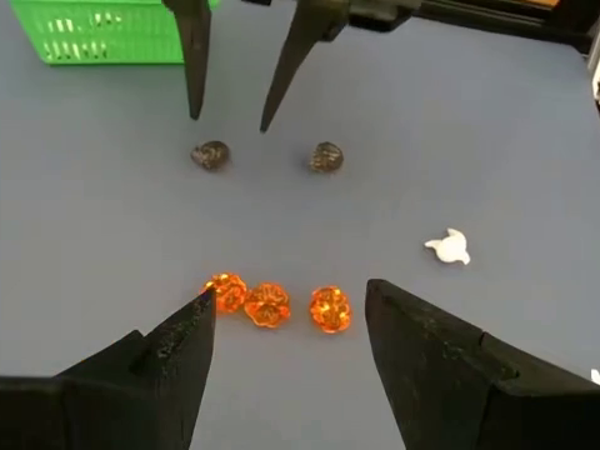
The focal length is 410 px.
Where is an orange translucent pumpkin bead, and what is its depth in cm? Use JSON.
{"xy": [331, 311], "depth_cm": 20.6}
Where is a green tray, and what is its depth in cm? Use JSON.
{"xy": [98, 31], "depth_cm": 30.0}
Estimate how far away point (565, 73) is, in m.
0.420
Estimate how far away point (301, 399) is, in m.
0.189
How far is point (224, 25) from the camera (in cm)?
39.5
